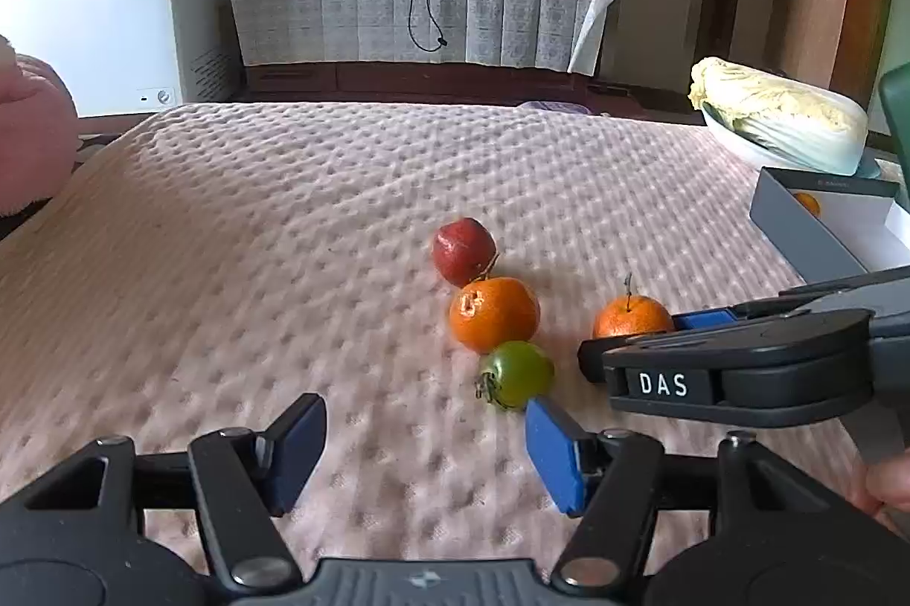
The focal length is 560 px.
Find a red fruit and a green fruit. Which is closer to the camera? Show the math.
Red fruit: pixel (463, 248), depth ≈ 28.1 cm
Green fruit: pixel (517, 372), depth ≈ 21.6 cm
Compare the depths: 21.6 < 28.1
Closer to the camera: green fruit
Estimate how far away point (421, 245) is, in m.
0.33
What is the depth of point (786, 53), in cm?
273.1
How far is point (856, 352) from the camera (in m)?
0.11
